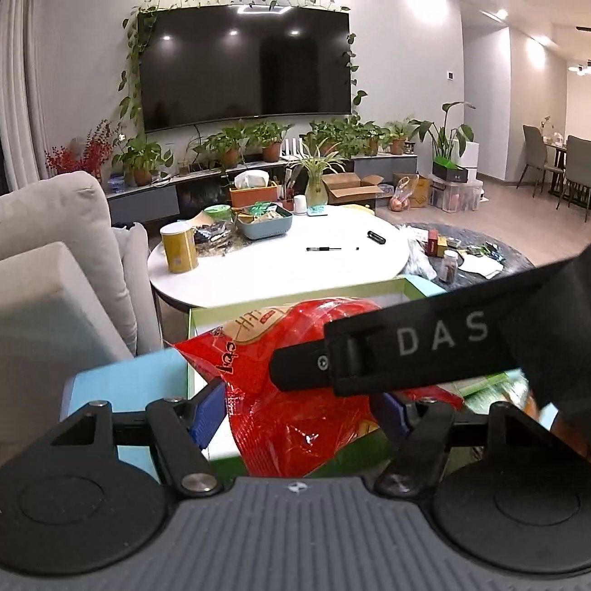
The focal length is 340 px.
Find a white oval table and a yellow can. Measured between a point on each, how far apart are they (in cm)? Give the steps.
White oval table: pixel (280, 268), depth ≈ 81.9 cm
Yellow can: pixel (180, 248), depth ≈ 80.7 cm
Gap across the image ≈ 25.6 cm
Depth gap = 81.9 − 80.7 = 1.2 cm
Straight-line distance = √(gap across the image² + depth gap²) = √(25.6² + 1.2²) = 25.6 cm
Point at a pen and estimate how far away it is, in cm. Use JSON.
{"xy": [332, 248], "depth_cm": 90.8}
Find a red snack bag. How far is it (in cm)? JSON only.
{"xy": [293, 400], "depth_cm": 13.2}
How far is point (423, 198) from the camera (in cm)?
257.1
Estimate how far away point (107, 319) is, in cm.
46.5
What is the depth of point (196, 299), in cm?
72.0
